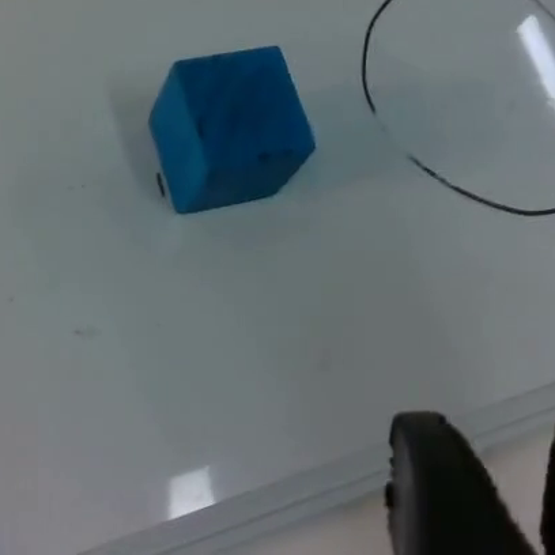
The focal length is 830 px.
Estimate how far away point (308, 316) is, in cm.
37.4
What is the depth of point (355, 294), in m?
0.38
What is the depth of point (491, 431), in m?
0.38
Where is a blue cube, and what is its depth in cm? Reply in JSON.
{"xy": [233, 136], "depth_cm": 33.3}
